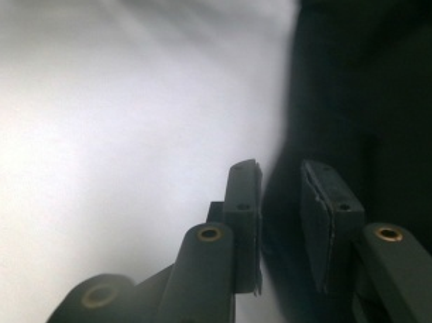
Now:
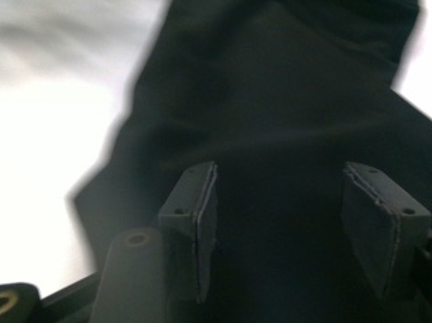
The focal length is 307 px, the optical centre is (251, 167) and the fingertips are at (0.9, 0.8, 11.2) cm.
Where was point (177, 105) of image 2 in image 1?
[329, 116]
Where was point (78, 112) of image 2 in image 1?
[215, 105]
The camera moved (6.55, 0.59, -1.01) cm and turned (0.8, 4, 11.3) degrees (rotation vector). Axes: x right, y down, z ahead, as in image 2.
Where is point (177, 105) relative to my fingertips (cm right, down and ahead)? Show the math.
Same point in image 1: (329, 116)
Lens distortion: small
With the camera's turn undone = (329, 116) rotated by (-0.8, -4, -11.3) degrees = (296, 109)
Parallax in x = 296 - 177 = 119 px
Pixels from centre = 296 - 251 = 45 px
Depth = (focal length * move right - pixels from centre * move ahead) / parallax = (307 * 6.55 - 45 * (-1.01)) / 119 = (2010.85 - (-45.45)) / 119 = 2056.3 / 119 = 17.3 cm
Right of the camera = (x - centre x) * depth / focal length = (177 - 251) * 17.3 / 307 = -4.2 cm
Down from the camera = (y - centre y) * depth / focal length = (105 - 167) * 17.3 / 307 = -3.5 cm
From the fingertips = (right, down, depth) - fingertips = (-4.2, -3.5, 17.3) - (0.9, 0.8, 11.2) = (-5.1, -4.3, 6.1) cm
Is that point where the fingertips would close? no
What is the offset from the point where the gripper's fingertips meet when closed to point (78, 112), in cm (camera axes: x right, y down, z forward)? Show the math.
Same point in image 1: (215, 105)
Lens distortion: small
With the camera's turn undone = (215, 105) rotated by (-0.8, -4, -11.3) degrees = (182, 119)
Parallax in x = 182 - 78 = 104 px
Pixels from centre = 182 - 251 = -69 px
Depth = (focal length * move right - pixels from centre * move ahead) / parallax = (307 * 6.55 - (-69) * (-1.01)) / 104 = (2010.85 - 69.69) / 104 = 1941.16 / 104 = 18.7 cm
Right of the camera = (x - centre x) * depth / focal length = (78 - 251) * 18.7 / 307 = -10.5 cm
Down from the camera = (y - centre y) * depth / focal length = (112 - 167) * 18.7 / 307 = -3.4 cm
From the fingertips = (right, down, depth) - fingertips = (-10.5, -3.4, 18.7) - (0.9, 0.8, 11.2) = (-11.4, -4.2, 7.5) cm
Is that point where the fingertips would close? no
